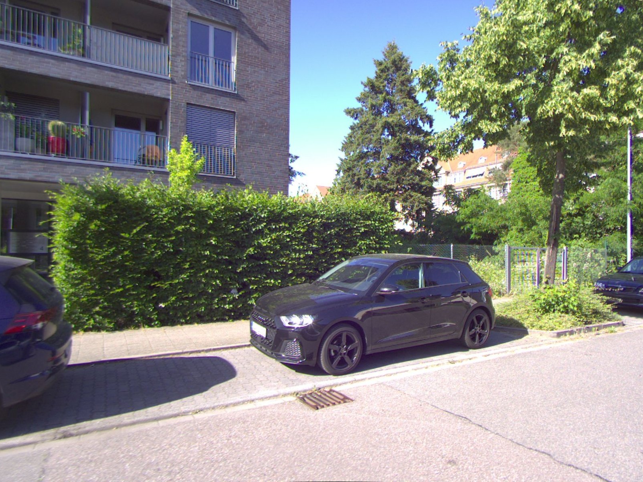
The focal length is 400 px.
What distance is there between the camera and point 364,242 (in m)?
9.41

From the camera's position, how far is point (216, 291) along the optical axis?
7939mm

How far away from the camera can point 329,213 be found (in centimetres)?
901

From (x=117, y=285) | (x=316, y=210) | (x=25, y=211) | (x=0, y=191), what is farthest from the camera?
(x=25, y=211)

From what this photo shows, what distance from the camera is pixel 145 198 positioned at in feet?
24.2

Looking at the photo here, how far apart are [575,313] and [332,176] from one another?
3672cm

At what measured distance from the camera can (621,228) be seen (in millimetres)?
18691

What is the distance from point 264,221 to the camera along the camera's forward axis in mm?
8499

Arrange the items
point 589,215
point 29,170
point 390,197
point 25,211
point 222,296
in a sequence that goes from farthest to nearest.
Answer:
point 390,197, point 589,215, point 25,211, point 29,170, point 222,296

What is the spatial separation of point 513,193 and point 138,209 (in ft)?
62.9

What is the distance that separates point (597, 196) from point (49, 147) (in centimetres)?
2111

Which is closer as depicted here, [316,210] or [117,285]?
[117,285]

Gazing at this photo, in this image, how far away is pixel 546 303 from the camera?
7.83 meters

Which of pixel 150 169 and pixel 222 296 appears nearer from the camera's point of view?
pixel 222 296

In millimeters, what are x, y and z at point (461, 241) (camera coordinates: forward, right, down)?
(22532, 8081, 31)

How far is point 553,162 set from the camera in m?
8.14

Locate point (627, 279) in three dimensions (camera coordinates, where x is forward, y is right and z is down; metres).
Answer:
(9.36, 7.47, 0.90)

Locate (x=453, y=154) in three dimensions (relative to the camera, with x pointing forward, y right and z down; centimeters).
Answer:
(756, 255, -160)

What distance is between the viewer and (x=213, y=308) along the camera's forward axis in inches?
313

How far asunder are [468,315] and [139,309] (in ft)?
18.6

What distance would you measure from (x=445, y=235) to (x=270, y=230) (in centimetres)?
1812

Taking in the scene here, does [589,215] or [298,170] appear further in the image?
[298,170]

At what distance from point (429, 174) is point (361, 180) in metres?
6.37
